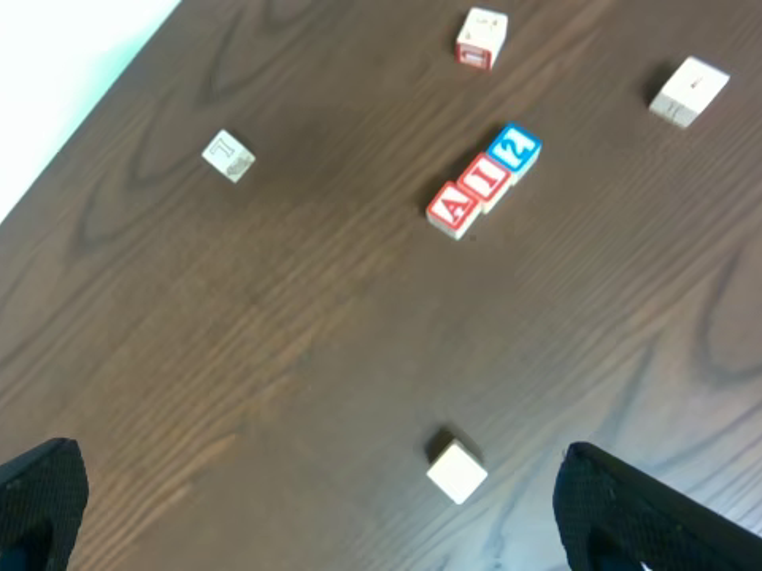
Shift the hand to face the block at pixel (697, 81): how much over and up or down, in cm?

27 cm to the right and 4 cm up, then it's aligned.

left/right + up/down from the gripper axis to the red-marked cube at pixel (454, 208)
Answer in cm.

The alignment correction needed for the red-marked cube at pixel (454, 208) in gripper coordinates is 11 cm to the right and 5 cm down.

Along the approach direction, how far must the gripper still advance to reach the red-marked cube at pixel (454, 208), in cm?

About 31 cm, forward only.

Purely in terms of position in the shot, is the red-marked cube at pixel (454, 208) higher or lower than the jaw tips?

In the shot, the red-marked cube at pixel (454, 208) appears higher than the jaw tips.

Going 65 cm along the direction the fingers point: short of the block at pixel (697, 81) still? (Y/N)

N

